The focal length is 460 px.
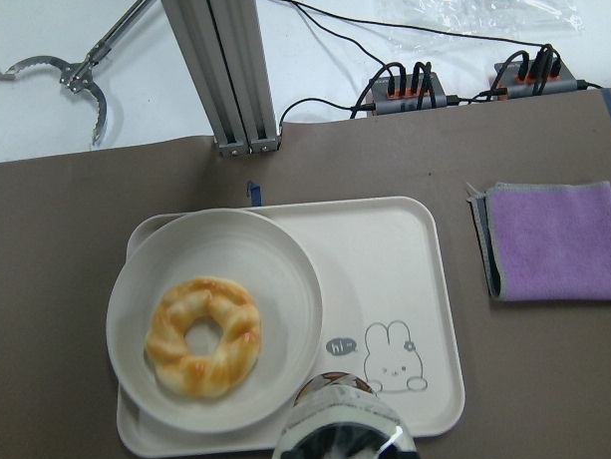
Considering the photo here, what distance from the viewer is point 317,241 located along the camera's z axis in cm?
46.5

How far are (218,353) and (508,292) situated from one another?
269mm

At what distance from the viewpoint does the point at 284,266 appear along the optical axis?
0.449m

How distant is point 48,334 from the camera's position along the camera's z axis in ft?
1.462

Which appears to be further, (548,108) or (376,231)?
(548,108)

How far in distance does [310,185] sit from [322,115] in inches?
7.39

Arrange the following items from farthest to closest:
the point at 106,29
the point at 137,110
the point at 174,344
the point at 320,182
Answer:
1. the point at 106,29
2. the point at 137,110
3. the point at 320,182
4. the point at 174,344

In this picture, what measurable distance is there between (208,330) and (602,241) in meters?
0.384

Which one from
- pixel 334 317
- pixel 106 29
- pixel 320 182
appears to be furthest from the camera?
pixel 106 29

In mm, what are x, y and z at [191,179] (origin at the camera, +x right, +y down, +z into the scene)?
(-122, -54, 495)

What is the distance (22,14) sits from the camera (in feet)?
2.362

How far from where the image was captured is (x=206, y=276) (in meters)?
0.452

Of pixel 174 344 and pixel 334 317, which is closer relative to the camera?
pixel 174 344

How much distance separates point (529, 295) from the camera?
0.424 meters

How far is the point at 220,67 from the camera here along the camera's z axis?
0.368m

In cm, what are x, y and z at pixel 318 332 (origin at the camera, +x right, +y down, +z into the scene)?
(1.2, 9.3, 41.4)

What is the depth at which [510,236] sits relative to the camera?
45.1cm

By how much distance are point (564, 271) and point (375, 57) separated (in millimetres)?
401

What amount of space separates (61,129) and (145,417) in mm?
433

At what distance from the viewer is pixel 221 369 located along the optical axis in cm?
39.7

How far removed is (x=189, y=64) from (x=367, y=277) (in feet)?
0.819

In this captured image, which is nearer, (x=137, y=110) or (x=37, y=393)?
(x=37, y=393)

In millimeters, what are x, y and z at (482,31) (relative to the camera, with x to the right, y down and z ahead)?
(261, -292, 677)
